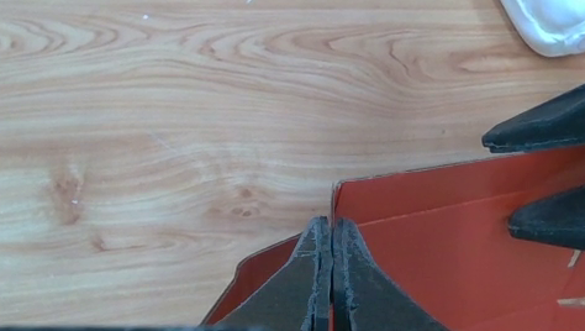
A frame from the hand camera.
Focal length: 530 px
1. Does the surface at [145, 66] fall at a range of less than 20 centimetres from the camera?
no
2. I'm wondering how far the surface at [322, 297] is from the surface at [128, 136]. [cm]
23.1
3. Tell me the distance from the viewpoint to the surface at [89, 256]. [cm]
27.5
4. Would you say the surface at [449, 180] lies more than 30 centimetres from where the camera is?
no
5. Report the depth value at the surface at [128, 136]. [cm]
30.0
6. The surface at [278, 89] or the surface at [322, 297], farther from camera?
surface at [278, 89]
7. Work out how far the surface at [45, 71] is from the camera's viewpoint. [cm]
31.1
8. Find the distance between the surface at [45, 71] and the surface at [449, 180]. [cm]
24.5
